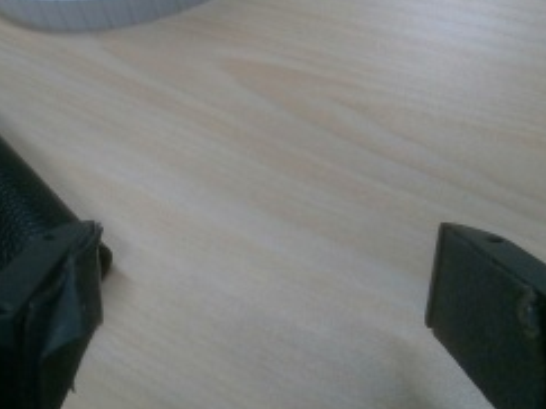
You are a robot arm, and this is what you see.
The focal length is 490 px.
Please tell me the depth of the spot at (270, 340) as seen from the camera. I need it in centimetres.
Roughly 13.2cm.
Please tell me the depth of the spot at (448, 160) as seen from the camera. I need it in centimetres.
Roughly 16.0cm.
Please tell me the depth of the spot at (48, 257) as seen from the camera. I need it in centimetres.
Roughly 7.7cm.
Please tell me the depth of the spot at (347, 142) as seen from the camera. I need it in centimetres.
Roughly 16.6cm.
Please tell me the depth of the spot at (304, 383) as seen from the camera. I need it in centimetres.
Roughly 12.6cm.
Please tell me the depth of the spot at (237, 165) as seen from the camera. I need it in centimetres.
Roughly 16.4cm.
